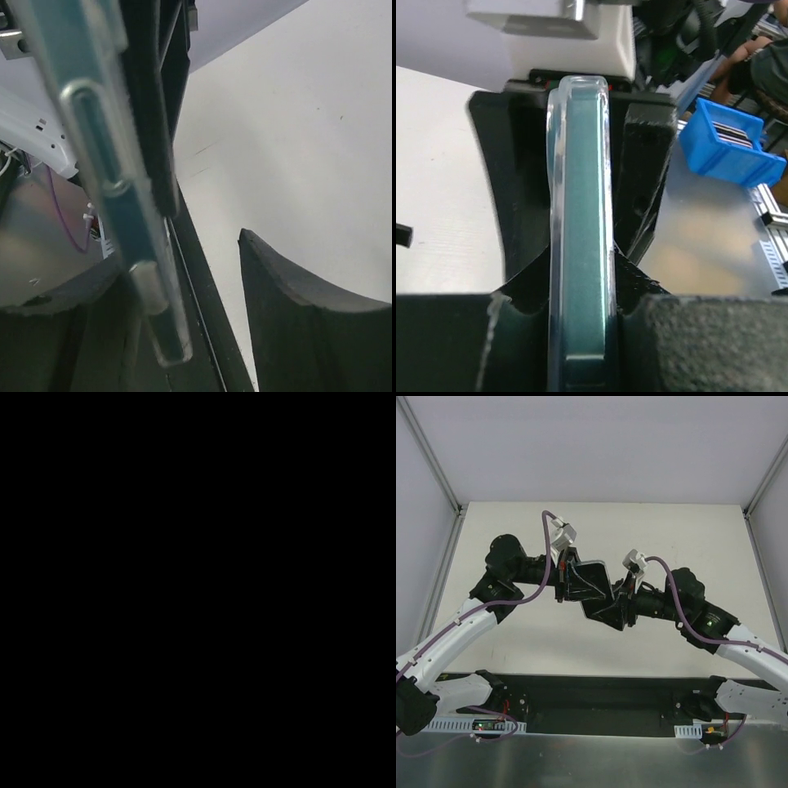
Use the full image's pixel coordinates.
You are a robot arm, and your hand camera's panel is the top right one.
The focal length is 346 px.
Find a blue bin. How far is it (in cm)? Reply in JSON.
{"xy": [732, 144], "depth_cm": 75.9}
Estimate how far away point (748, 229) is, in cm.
79.0
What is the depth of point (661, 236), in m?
0.664
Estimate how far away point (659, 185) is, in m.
0.170
